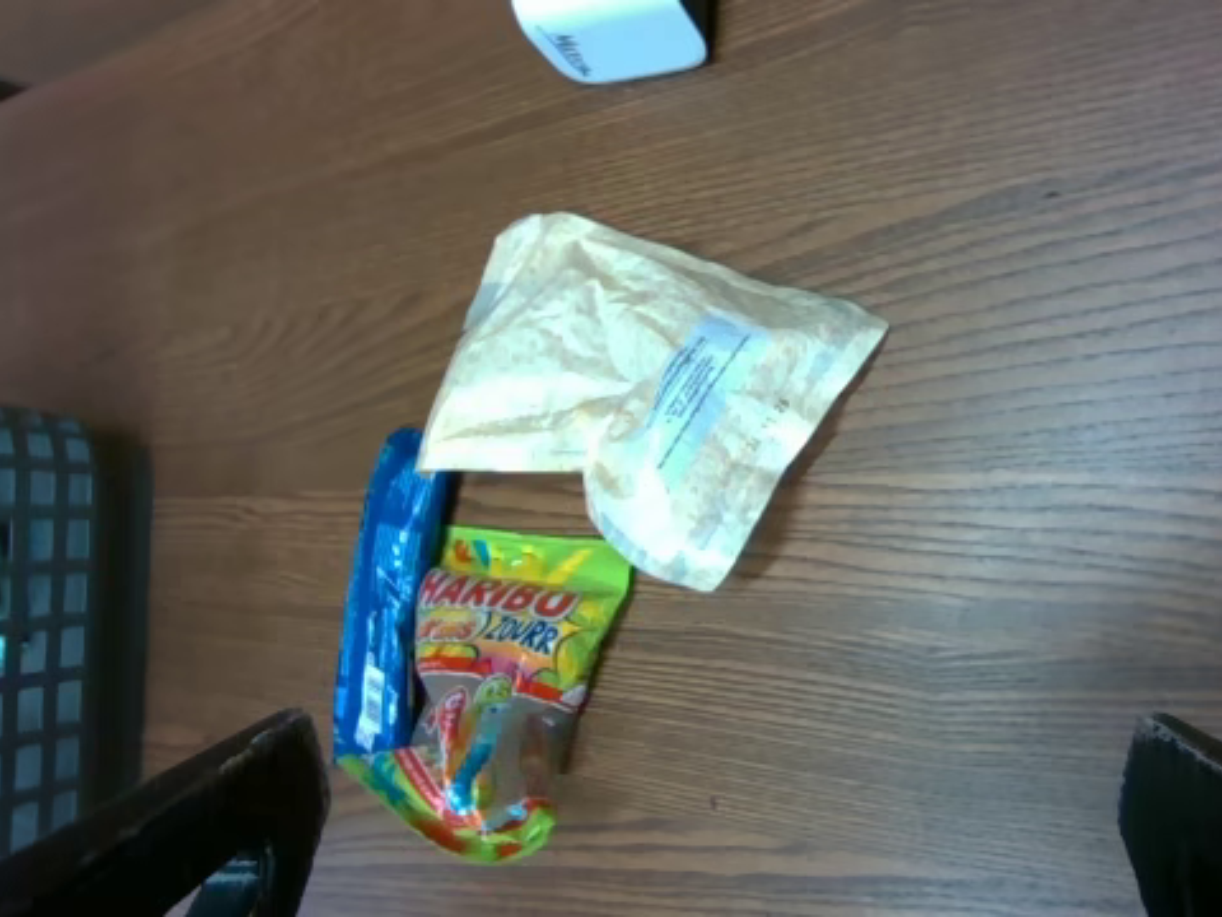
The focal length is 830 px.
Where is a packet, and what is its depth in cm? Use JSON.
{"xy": [518, 589], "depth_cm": 42.0}
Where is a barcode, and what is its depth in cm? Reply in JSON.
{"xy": [372, 673], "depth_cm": 46.2}
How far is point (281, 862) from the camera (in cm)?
8.6
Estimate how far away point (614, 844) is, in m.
0.413
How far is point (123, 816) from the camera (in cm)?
6.8
